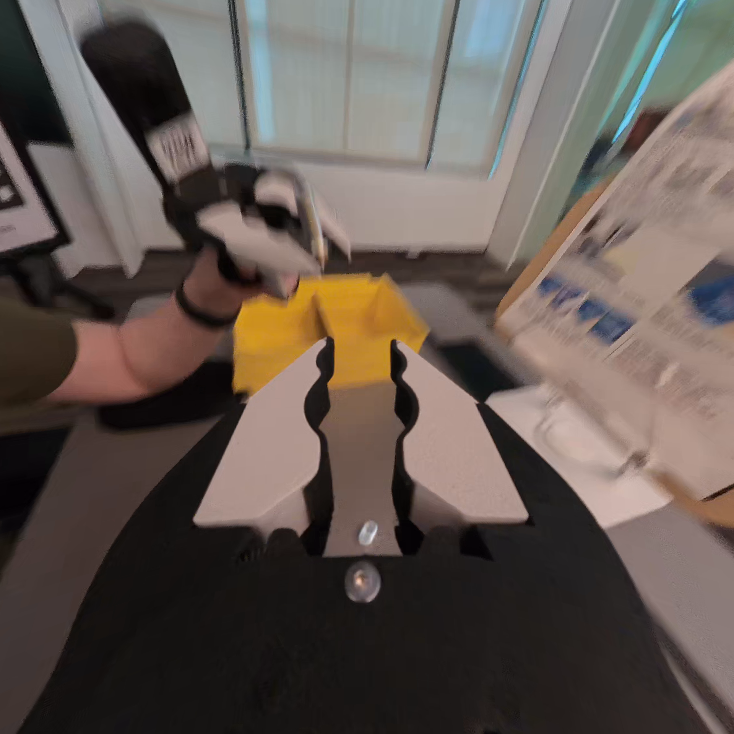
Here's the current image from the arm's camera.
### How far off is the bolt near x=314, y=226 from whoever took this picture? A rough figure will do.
16cm

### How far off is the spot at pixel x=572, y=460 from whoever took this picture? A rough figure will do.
44cm

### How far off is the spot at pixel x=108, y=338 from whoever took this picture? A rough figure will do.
38cm

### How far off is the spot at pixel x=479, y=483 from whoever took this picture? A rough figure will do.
7cm

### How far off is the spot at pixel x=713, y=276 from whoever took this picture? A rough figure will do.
27cm

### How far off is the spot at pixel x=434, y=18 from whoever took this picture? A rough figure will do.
223cm

